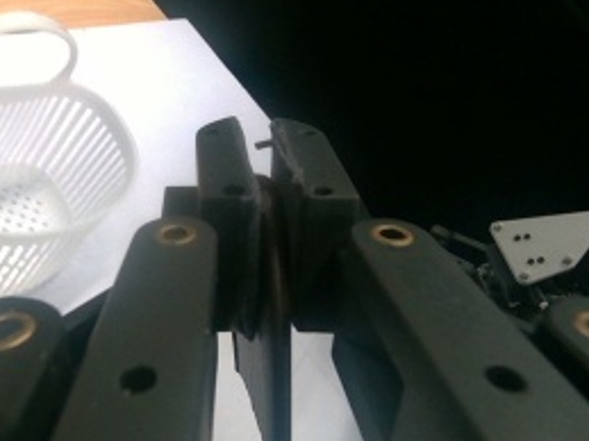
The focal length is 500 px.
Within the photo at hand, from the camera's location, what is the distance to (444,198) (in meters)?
1.289

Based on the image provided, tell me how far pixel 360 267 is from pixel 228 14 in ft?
4.239

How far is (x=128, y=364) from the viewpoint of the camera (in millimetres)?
55

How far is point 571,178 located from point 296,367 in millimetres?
1001

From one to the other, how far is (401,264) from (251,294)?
0.031 metres

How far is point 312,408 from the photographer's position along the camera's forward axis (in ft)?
1.406

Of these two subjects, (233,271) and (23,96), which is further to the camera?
(23,96)

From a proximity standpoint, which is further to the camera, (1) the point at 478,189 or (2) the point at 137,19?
(1) the point at 478,189

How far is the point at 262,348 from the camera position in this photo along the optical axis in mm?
97

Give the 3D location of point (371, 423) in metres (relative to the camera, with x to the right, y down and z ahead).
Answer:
(0.012, 0.032, 0.080)

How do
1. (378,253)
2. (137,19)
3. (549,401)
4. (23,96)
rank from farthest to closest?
(137,19) > (23,96) > (378,253) > (549,401)

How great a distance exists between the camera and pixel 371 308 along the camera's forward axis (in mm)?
74

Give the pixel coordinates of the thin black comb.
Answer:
(267, 373)

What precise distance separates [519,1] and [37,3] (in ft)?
3.200

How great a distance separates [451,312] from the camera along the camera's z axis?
0.218ft

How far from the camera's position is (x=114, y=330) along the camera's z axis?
59 millimetres

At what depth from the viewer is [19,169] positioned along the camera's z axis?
0.328 meters

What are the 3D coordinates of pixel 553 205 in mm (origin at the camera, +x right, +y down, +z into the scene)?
(591, -35, 1233)
